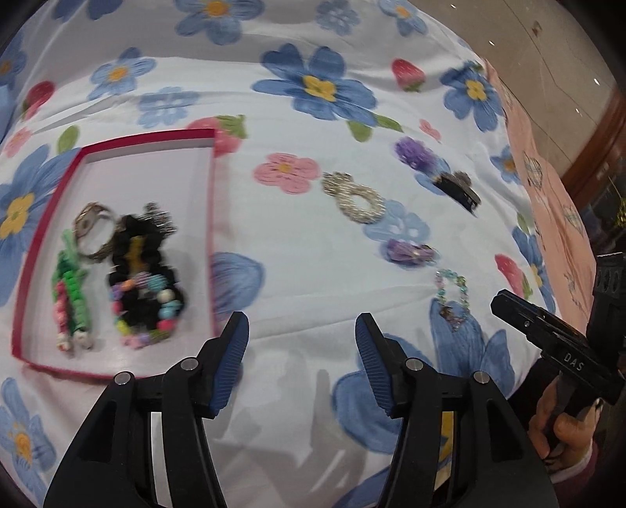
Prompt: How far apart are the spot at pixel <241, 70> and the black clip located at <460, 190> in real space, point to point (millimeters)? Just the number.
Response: 473

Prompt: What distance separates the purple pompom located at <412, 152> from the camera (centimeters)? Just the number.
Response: 36.6

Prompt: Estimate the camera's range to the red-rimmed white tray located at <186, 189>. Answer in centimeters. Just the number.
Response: 23.8

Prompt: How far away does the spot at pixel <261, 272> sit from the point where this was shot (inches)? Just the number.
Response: 7.9

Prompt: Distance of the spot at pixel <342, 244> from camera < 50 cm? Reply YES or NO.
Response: YES.

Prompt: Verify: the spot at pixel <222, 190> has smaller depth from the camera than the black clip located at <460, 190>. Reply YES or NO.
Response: YES.

